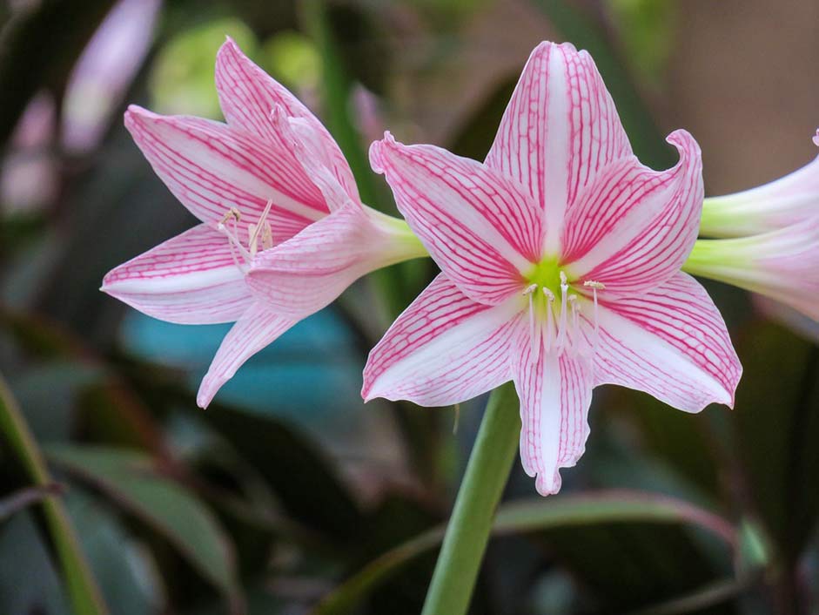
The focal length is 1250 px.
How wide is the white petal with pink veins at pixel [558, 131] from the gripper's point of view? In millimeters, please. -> 35 millimeters
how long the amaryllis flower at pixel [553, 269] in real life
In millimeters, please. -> 121 millimeters
